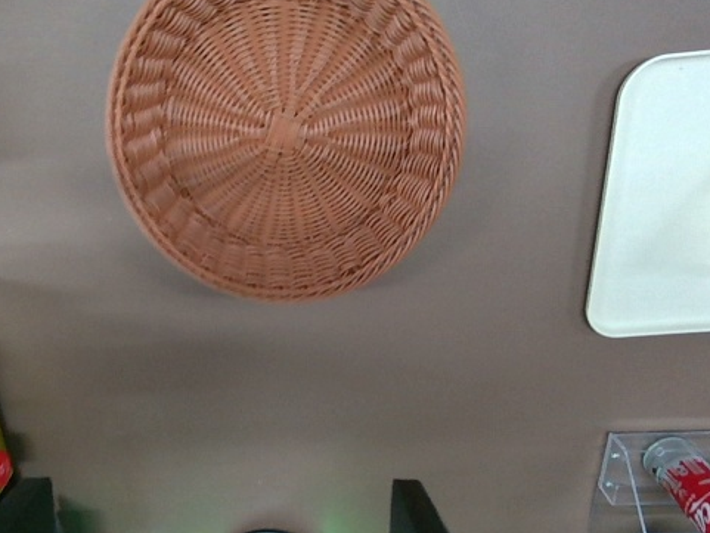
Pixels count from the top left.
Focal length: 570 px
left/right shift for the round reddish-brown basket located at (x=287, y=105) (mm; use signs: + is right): 29
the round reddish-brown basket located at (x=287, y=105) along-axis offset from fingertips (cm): 37
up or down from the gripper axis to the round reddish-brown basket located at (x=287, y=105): up
